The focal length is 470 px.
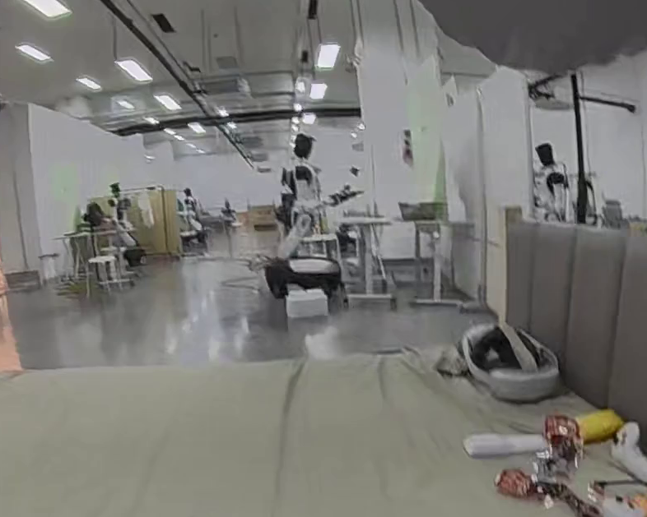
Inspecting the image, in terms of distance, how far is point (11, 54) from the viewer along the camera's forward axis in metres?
6.243

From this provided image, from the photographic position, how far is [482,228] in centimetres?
371.4

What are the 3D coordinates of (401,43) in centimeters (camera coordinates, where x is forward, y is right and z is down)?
(614.1, 115.3, -297.6)

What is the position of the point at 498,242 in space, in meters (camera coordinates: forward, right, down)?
(3.395, 1.305, -0.154)

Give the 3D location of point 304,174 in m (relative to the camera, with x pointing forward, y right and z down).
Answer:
(4.353, -0.157, -0.783)

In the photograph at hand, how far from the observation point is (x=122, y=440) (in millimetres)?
753

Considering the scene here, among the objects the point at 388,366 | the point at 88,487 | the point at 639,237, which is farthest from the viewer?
the point at 388,366

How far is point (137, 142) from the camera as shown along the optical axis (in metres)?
7.395

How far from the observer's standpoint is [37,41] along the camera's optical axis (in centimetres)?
634.2

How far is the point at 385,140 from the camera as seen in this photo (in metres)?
6.201

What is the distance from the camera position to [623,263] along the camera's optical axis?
776 mm

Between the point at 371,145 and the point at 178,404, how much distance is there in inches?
223.74

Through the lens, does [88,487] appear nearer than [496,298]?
Yes

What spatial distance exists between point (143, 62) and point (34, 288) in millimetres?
4163

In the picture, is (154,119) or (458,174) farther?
(154,119)

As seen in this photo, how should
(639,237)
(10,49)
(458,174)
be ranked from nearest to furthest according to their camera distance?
(639,237), (458,174), (10,49)

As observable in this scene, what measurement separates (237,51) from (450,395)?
8.122 meters

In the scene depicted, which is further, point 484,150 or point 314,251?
point 314,251

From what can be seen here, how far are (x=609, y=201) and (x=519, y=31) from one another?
8.722 meters

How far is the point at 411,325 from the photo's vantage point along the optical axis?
344.6 cm

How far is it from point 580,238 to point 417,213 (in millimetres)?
3169

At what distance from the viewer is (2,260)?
613.6 centimetres

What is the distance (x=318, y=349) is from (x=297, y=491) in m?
2.324
